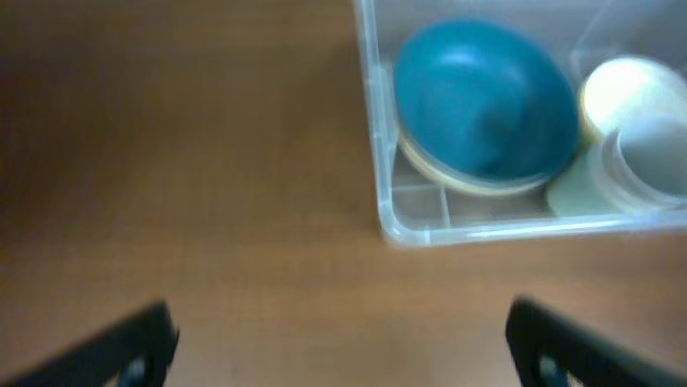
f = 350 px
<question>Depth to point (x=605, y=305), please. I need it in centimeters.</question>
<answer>approx. 36.1 cm</answer>
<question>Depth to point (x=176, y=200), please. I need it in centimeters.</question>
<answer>approx. 39.7 cm</answer>
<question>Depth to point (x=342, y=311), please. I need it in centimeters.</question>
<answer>approx. 35.9 cm</answer>
